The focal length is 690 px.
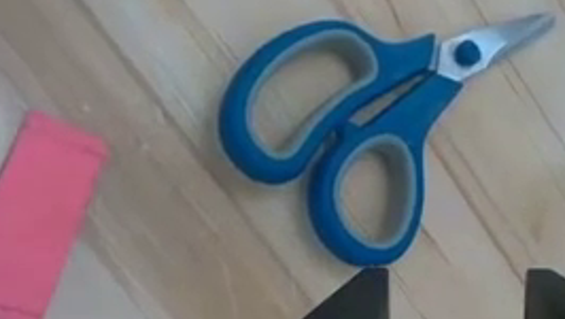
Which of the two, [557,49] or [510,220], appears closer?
[510,220]

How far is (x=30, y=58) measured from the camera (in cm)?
18.1

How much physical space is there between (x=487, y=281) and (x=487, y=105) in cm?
7.3

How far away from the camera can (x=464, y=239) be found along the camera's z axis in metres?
0.240

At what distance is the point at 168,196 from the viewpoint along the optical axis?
0.615ft

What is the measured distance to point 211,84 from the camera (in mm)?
205

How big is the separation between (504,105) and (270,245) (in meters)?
0.130

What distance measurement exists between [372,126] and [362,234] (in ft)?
0.112

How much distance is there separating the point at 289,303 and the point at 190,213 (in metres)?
0.038

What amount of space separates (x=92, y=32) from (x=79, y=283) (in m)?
0.066

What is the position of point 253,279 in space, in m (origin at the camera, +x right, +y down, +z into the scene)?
(-0.007, 0.033, 0.193)

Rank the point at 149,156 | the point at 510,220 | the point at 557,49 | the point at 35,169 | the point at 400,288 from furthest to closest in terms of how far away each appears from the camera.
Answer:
the point at 557,49, the point at 510,220, the point at 400,288, the point at 149,156, the point at 35,169

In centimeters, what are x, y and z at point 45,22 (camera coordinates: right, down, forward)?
(-5.9, -3.4, 18.6)

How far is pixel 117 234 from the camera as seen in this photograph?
17.8cm

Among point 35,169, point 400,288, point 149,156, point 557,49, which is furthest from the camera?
point 557,49

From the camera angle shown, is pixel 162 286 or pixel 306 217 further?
pixel 306 217

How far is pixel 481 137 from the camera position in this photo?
26.1 cm

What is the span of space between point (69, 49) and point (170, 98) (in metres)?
0.028

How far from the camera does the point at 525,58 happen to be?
0.963 ft

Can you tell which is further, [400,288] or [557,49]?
[557,49]

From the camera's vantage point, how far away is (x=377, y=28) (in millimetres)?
249

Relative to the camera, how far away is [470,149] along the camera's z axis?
0.838 ft

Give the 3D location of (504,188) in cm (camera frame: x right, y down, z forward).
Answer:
(8.7, 1.1, 26.0)
